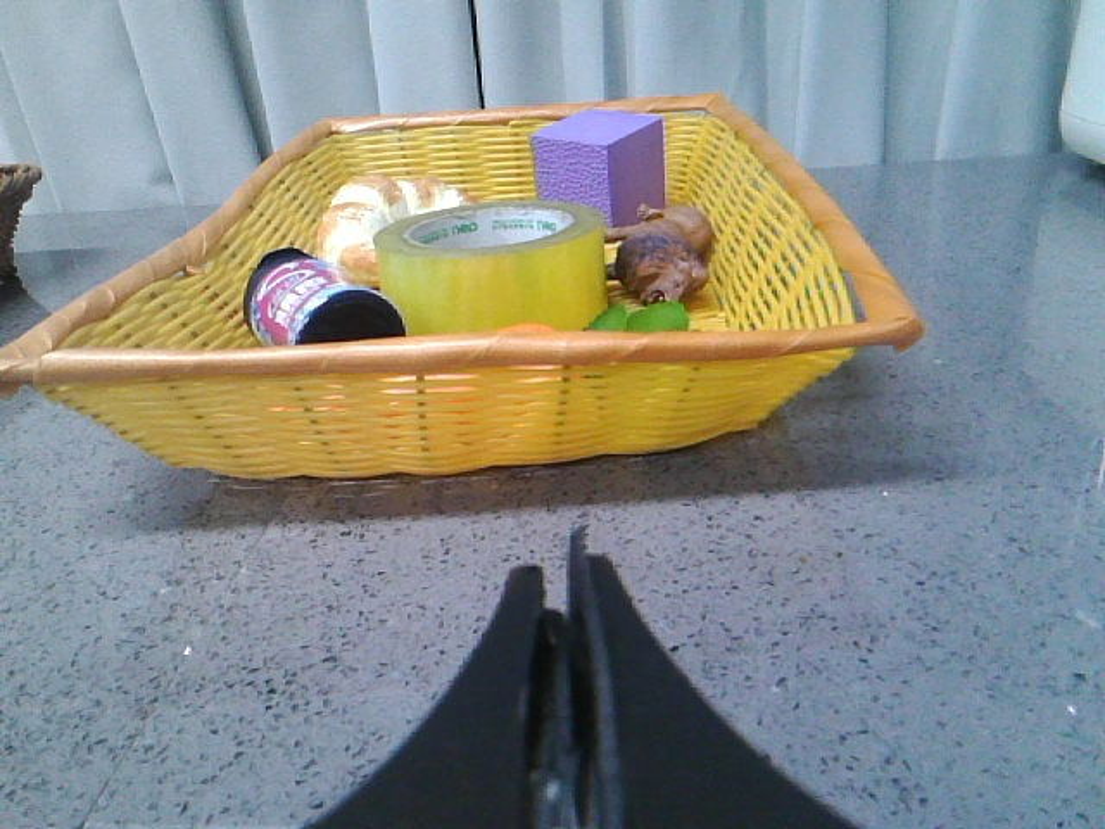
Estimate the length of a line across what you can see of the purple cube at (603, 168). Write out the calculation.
Real size ~ 8.1 cm
Opposite edges: (536, 168), (665, 168)
Size in the image = 665 - 536 = 129 px
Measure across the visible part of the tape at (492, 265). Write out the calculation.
Real size ~ 10.4 cm
Opposite edges: (379, 270), (605, 263)
Size in the image = sqrt((605 - 379)**2 + (270 - 263)**2) = 226 px
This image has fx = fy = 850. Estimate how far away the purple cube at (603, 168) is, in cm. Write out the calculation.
Distance = focal length * real size / size in the image = 850 * 8.1 / 129 = 53.4 cm
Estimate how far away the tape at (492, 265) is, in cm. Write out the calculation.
Distance = focal length * real size / size in the image = 850 * 10.4 / 226 = 39.1 cm
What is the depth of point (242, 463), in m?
0.295
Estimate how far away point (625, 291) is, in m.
0.447
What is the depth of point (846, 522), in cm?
26.9
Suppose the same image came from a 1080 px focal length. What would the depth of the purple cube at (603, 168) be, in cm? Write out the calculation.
Distance = focal length * real size / size in the image = 1080 * 8.1 / 129 = 67.8 cm
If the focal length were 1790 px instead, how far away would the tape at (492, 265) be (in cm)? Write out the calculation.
Distance = focal length * real size / size in the image = 1790 * 10.4 / 226 = 82.4 cm
